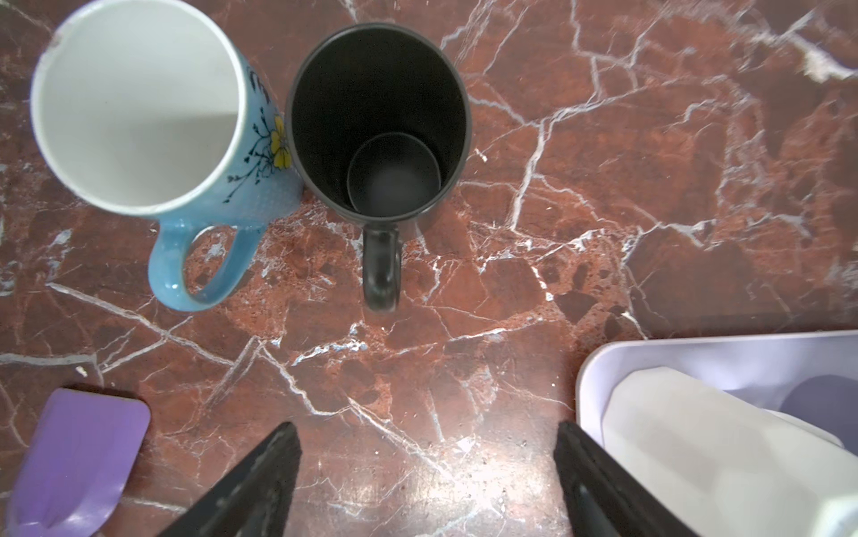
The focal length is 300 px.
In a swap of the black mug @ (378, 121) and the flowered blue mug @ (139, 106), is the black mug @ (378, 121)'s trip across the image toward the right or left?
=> left
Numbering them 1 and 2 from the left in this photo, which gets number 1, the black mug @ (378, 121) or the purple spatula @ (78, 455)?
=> the purple spatula
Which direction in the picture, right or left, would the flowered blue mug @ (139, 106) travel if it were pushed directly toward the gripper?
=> right
